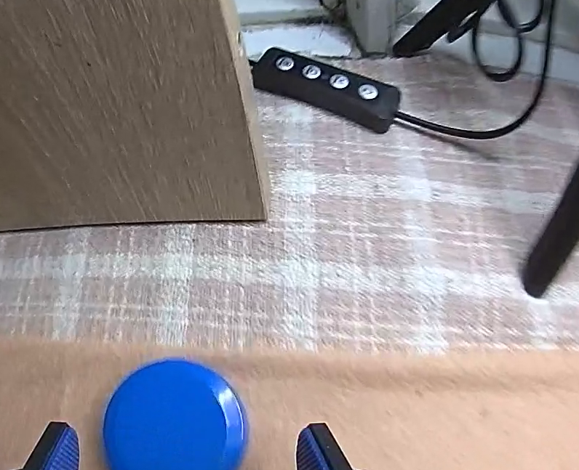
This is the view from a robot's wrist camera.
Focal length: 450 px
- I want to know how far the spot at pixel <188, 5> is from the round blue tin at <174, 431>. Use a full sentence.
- The distance separating the spot at pixel <188, 5> and the round blue tin at <174, 431> is roughly 0.130 metres.
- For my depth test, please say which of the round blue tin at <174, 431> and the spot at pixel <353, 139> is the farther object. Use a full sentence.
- Between the round blue tin at <174, 431> and the spot at pixel <353, 139>, the more distant from the lens is the spot at pixel <353, 139>.
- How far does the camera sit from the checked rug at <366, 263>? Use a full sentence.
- The checked rug at <366, 263> appears at a camera distance of 0.172 metres.
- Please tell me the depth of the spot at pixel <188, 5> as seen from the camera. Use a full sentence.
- Along the camera's viewing axis, the spot at pixel <188, 5> is 0.108 metres out.
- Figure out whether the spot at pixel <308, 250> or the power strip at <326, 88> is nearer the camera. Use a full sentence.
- For the power strip at <326, 88> versus the spot at pixel <308, 250>, closer to the camera is the spot at pixel <308, 250>.
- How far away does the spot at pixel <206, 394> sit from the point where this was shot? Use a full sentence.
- The spot at pixel <206, 394> has a depth from the camera of 0.138 metres.
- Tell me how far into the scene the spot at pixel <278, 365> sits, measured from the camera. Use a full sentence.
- From the viewpoint of this photo, the spot at pixel <278, 365> is 0.153 metres away.
